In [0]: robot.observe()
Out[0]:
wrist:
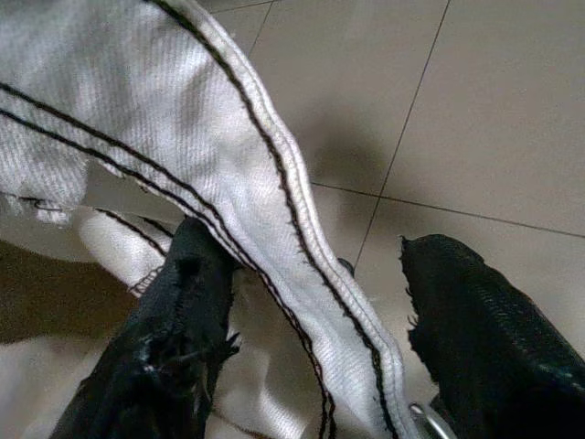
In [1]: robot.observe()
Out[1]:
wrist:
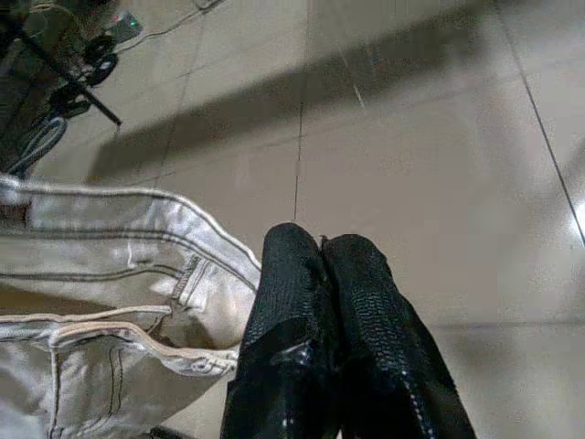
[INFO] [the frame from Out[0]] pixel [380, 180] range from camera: 0.783 meters
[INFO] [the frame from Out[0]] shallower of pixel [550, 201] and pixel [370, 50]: Pixel [550, 201]
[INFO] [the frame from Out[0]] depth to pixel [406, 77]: 0.820 meters
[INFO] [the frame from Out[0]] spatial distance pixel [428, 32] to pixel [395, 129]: 0.248 meters
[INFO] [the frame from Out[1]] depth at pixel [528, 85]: 0.807 meters
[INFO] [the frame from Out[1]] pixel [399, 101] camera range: 0.943 meters
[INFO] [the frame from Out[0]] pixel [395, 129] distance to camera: 0.800 meters
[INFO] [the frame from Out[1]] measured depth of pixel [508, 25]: 0.897 meters
